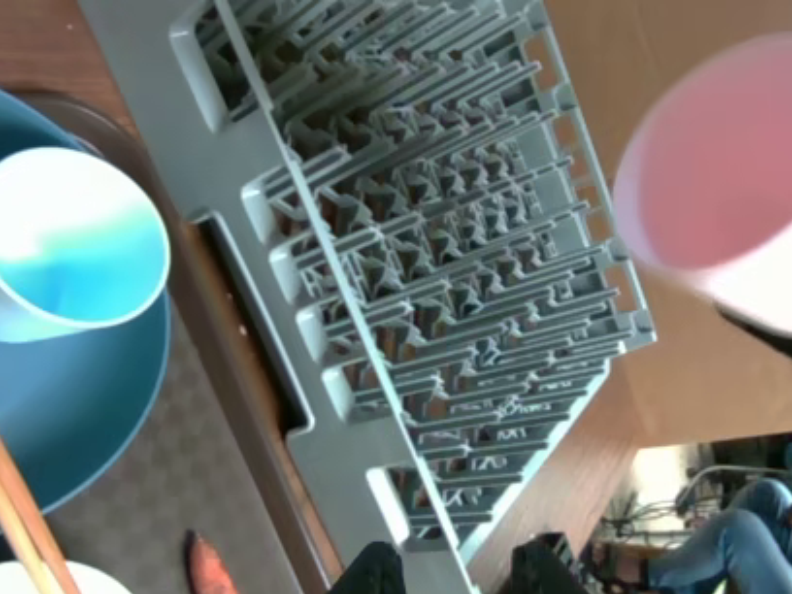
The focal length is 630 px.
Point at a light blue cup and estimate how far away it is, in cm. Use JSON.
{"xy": [55, 259], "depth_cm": 30.6}
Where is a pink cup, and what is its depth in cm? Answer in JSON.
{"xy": [754, 204], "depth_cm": 17.1}
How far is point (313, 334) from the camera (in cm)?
39.1
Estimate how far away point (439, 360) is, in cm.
54.3
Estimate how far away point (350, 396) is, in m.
0.402
